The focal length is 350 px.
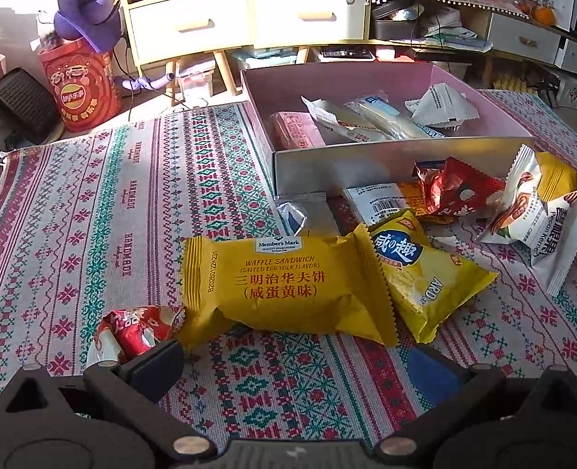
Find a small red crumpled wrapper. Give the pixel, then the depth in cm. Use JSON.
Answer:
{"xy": [137, 329], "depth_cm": 15.5}

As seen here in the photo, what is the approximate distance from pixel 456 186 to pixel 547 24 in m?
1.701

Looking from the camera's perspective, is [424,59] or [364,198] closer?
[364,198]

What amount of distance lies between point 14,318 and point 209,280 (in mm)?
163

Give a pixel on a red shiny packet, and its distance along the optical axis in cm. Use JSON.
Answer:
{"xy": [457, 193], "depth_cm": 20.7}

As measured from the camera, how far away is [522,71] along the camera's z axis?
1.332 m

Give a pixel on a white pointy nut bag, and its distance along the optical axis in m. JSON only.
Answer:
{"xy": [537, 219], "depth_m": 0.176}

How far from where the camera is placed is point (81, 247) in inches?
9.35

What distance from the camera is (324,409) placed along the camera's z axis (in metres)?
0.157

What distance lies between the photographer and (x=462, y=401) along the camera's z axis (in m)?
0.070

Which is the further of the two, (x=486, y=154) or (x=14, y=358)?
(x=486, y=154)

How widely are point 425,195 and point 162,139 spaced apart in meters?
0.262

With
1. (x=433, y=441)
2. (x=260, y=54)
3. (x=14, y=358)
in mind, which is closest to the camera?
(x=433, y=441)

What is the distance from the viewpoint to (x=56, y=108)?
3.610 feet

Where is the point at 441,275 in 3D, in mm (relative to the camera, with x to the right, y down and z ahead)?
(82, 21, 175)

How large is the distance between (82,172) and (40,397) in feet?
0.984

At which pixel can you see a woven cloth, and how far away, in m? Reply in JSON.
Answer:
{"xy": [85, 233], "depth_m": 0.249}

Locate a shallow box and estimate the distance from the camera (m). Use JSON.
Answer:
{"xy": [354, 167], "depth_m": 0.248}

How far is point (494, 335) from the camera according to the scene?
0.173 meters

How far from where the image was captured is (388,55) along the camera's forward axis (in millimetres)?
1134

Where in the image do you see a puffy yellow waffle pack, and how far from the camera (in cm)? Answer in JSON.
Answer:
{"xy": [288, 289], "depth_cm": 16.3}

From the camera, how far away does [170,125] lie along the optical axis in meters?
0.361

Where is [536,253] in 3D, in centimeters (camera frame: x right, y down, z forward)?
(15.7, 0.9, 18.2)
